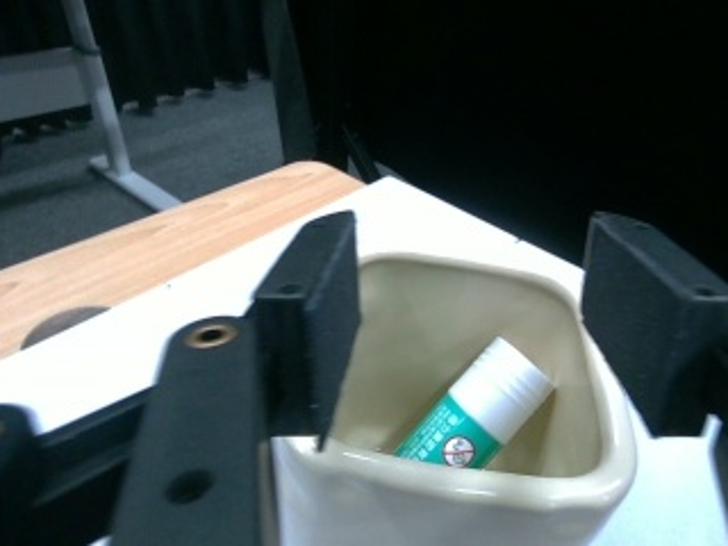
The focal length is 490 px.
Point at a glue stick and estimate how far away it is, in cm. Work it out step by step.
Position in the image: (499, 392)
Opposite edges: (448, 394), (504, 444)
Size in pixels = √((504 − 448)² + (444 − 394)²) = 75 px
Actual size ≈ 2.4 cm
Depth = focal length × actual size / size in pixels = 490 × 2.4 / 75 = 15.7 cm
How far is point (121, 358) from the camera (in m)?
0.24
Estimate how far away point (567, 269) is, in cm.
35.1
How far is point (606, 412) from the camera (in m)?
0.11
